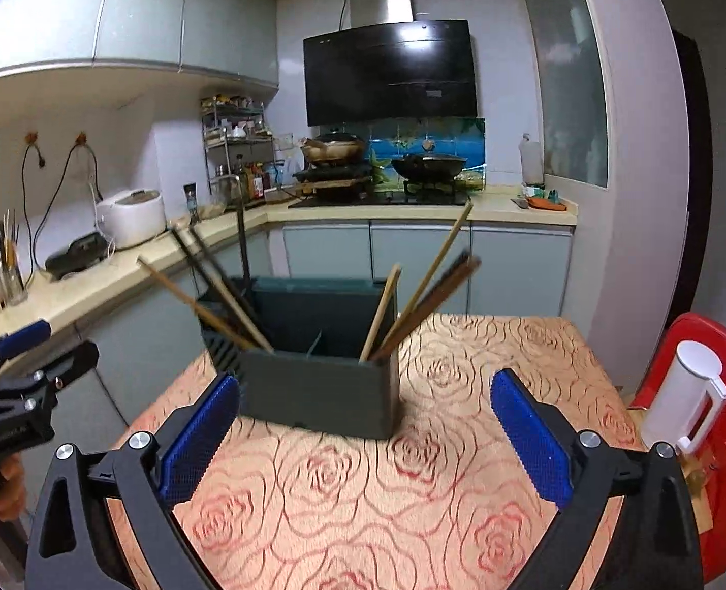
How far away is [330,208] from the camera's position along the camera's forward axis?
1.163 meters

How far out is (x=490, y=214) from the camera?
974 millimetres

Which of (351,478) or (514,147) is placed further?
(514,147)

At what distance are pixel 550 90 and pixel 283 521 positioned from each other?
1.589 metres

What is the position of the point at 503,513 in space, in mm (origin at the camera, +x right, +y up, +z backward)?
(128, -201, -214)

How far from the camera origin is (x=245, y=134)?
1331mm

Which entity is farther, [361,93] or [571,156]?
[361,93]

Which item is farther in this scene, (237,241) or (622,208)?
(237,241)

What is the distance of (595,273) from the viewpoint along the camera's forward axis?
0.744 metres

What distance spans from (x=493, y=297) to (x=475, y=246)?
0.208 m

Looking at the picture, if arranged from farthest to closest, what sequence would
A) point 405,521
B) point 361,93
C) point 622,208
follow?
point 361,93 > point 622,208 > point 405,521

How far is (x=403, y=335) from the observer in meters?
0.242

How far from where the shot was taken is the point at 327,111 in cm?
137.0

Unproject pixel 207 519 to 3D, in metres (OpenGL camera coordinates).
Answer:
(-0.153, -0.221, -0.219)

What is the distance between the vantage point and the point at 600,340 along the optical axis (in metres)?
0.755

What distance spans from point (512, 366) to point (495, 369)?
0.029 metres

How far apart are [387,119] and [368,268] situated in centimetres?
83.4

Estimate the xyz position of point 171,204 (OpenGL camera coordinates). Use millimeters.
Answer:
(-823, 386, -1125)

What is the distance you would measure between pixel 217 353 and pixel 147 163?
4.006ft

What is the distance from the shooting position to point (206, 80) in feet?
3.345

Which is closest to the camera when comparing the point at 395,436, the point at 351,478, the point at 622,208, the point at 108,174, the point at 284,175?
the point at 351,478

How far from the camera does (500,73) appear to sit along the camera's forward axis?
1.146 m

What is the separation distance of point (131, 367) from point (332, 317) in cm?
68.8
